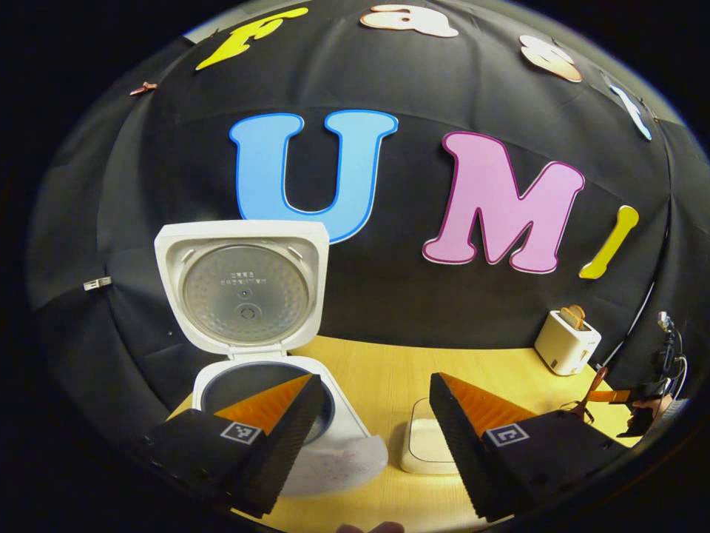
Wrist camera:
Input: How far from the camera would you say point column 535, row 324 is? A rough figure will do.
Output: 20 inches.
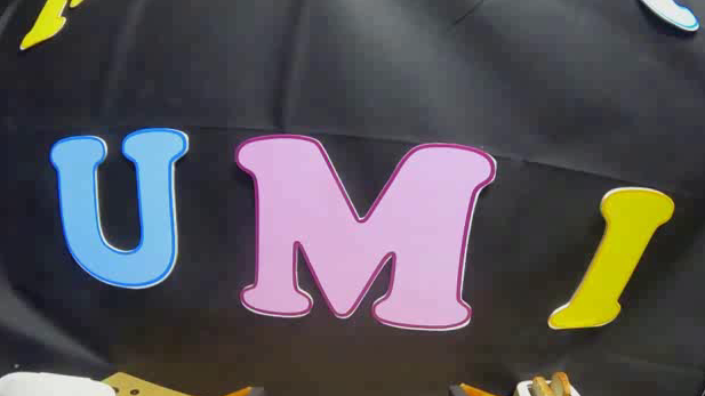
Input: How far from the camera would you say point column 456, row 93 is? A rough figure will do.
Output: 19 inches.
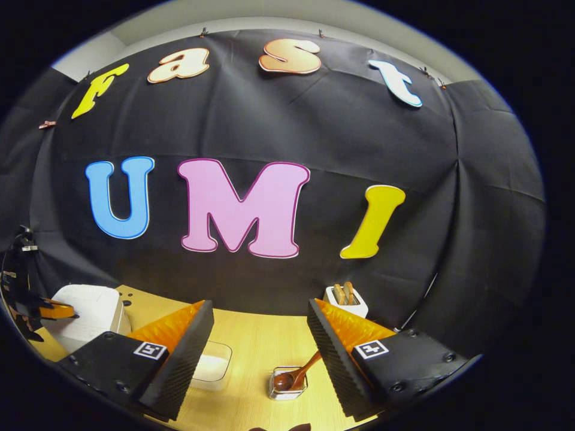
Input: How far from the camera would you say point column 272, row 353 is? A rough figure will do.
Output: 18 inches.
